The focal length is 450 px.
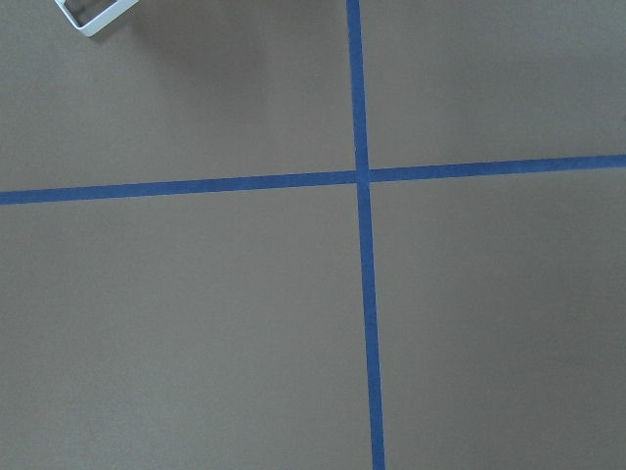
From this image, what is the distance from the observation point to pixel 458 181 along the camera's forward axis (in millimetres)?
348

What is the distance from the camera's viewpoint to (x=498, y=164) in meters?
0.35

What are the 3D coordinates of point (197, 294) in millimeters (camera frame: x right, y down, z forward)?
(-91, 44, 354)

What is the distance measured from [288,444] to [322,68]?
293 millimetres

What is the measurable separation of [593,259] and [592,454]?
0.15 metres

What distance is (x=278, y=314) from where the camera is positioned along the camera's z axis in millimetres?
354

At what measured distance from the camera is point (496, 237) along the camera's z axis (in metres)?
0.35

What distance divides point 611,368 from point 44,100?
48.6 cm

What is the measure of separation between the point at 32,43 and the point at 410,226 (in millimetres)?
322

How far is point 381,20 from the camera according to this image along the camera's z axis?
34.3cm

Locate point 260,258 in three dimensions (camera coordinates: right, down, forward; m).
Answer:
(-0.041, 0.017, 0.352)

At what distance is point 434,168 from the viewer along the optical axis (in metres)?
0.35

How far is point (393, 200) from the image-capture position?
0.35 m

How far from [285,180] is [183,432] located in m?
0.21

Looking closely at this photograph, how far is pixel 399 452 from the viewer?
0.36 meters

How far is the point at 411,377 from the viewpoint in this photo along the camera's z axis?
356mm

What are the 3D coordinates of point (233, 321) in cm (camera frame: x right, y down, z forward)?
(-6.3, 6.5, 35.5)

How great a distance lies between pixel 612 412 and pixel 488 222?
7.09 inches
